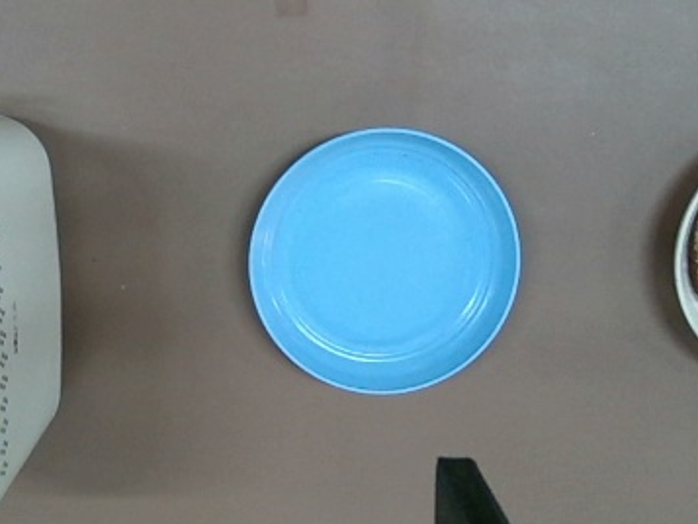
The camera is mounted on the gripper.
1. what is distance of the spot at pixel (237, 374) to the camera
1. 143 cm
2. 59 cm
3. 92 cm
2
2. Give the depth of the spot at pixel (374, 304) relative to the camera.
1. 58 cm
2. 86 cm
1
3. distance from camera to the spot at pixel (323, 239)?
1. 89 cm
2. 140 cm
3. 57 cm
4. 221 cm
3
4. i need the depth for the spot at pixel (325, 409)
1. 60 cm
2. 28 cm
1
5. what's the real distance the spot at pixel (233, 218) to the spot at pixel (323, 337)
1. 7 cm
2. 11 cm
2
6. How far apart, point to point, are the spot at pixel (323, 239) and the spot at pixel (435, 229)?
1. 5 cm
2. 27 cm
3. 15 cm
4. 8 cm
4
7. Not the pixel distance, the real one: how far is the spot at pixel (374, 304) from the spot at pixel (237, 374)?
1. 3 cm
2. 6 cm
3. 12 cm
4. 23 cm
3
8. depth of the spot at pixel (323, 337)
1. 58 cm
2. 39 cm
1
